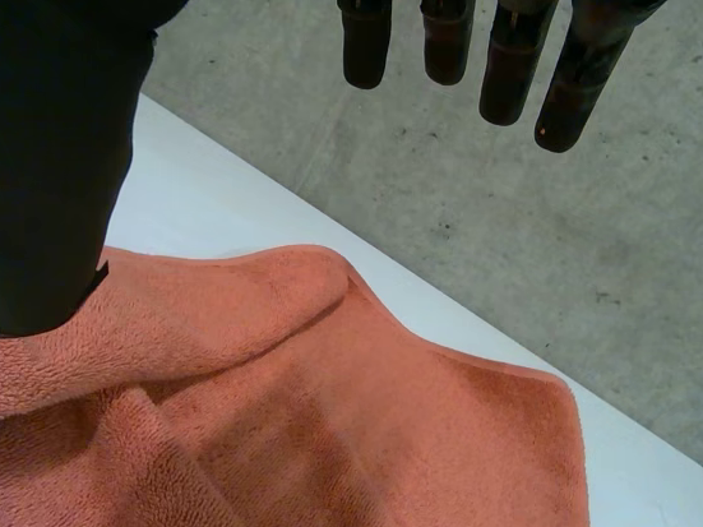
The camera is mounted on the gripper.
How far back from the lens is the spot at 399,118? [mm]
Estimated at 652 millimetres.
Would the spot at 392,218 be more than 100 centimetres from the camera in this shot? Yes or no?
no
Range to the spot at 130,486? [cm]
That's 21.1 centimetres.
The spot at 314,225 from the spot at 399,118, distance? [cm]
~17.8 centimetres
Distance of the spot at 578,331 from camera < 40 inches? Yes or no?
yes
